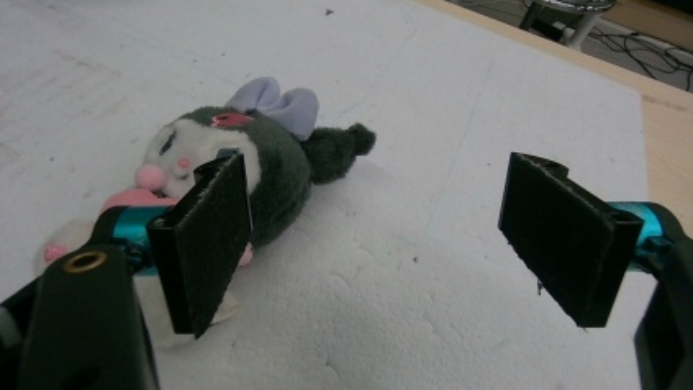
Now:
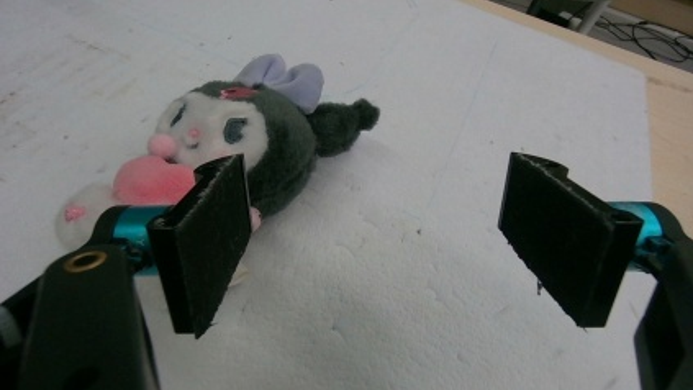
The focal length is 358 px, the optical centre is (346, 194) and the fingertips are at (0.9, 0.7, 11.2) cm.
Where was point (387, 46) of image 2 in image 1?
[383, 64]
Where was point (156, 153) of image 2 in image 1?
[143, 185]
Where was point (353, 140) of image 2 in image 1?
[348, 166]
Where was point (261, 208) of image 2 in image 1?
[253, 241]
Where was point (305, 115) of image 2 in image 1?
[299, 142]
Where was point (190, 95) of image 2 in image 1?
[181, 122]
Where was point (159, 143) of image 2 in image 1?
[147, 175]
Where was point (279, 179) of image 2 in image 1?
[271, 211]
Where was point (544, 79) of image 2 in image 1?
[541, 98]
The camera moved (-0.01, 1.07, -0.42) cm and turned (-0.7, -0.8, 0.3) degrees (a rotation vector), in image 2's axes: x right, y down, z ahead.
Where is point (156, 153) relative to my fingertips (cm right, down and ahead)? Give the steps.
Same point in image 1: (143, 185)
Lens distortion: small
Corrected for the turn = (143, 185) rotated by (0.7, 0.8, -0.3) degrees = (149, 182)
Shift in y = 182 − 153 = 29 px
Pixels from centre = 182 − 194 = -12 px
Depth = (focal length × move down − pixels from centre × move ahead) ÷ shift = (358 × 1.07 − (-12) × (-0.42)) ÷ 29 = (383.06 − 5.04) ÷ 29 = 378.02 ÷ 29 = 13.0 cm
Right of the camera = (x − centre x) × depth ÷ focal length = (156 − 346) × 13.0 ÷ 358 = -6.9 cm
Down from the camera = (y − centre y) × depth ÷ focal length = (153 − 194) × 13.0 ÷ 358 = -1.5 cm
From the fingertips = (right, down, depth) − fingertips = (-6.9, -1.5, 13.0) − (0.9, 0.7, 11.2) = (-7.8, -2.2, 1.8) cm
Between the fingers? no
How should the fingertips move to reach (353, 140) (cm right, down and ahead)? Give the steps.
Same point in image 1: (348, 166)
Lens distortion: small
Corrected for the turn = (348, 166) rotated by (0.7, 0.8, -0.3) degrees = (353, 162)
Shift in y = 162 − 140 = 22 px
Pixels from centre = 162 − 194 = -32 px
Depth = (focal length × move down − pixels from centre × move ahead) ÷ shift = (358 × 1.07 − (-32) × (-0.42)) ÷ 22 = (383.06 − 13.44) ÷ 22 = 369.62 ÷ 22 = 16.8 cm
Right of the camera = (x − centre x) × depth ÷ focal length = (353 − 346) × 16.8 ÷ 358 = 0.3 cm
Down from the camera = (y − centre y) × depth ÷ focal length = (140 − 194) × 16.8 ÷ 358 = -2.5 cm
From the fingertips = (right, down, depth) − fingertips = (0.3, -2.5, 16.8) − (0.9, 0.7, 11.2) = (-0.6, -3.2, 5.6) cm
Between the fingers? no
